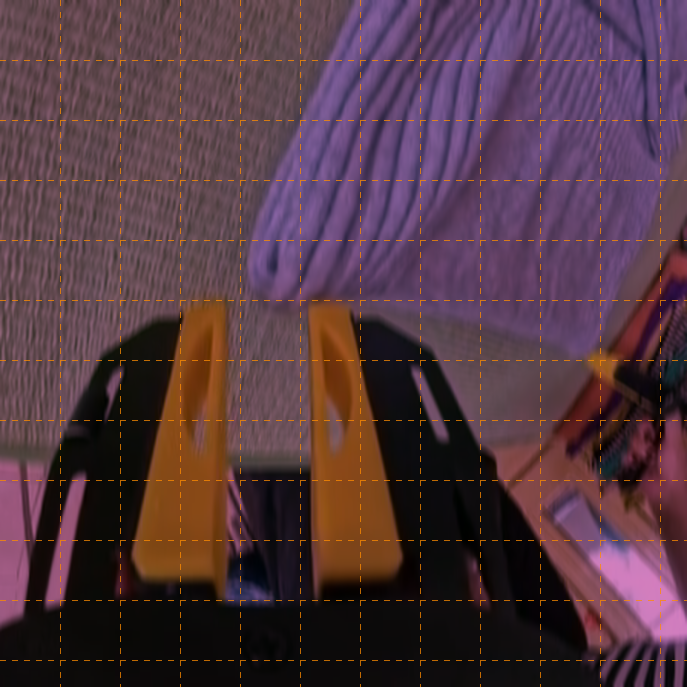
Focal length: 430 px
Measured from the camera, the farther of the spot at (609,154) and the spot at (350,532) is the spot at (609,154).
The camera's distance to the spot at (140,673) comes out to 0.041 m.
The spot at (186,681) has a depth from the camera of 0.042 m.
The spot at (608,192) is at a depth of 0.327 m.
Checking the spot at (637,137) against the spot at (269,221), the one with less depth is the spot at (269,221).
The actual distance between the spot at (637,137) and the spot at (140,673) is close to 0.454 m.
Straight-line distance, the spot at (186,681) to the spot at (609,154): 0.400 m.
